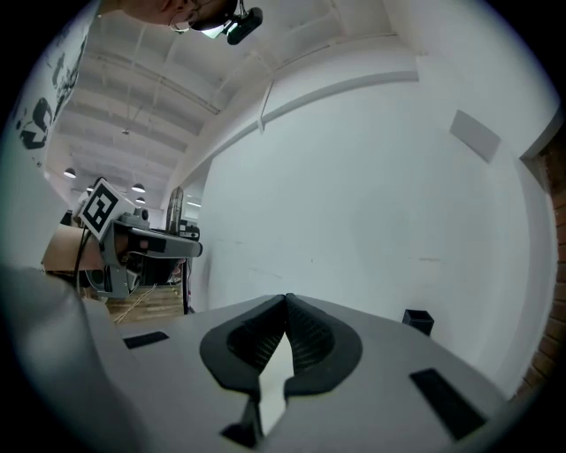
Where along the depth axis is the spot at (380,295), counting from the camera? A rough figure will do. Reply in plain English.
43 centimetres, roughly.

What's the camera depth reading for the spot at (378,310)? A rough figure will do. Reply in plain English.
The camera is 42 centimetres from the spot at (378,310).

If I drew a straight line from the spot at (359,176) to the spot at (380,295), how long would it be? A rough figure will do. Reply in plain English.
It's about 53 centimetres.

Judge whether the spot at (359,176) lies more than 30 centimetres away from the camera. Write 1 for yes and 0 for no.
1

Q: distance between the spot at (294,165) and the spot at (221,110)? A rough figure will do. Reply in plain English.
Around 279 centimetres.

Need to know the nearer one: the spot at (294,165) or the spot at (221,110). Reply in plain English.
Looks like the spot at (294,165).

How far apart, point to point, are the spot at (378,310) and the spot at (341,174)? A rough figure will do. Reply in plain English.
The distance is about 64 centimetres.

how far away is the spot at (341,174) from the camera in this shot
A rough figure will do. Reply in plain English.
61 centimetres.

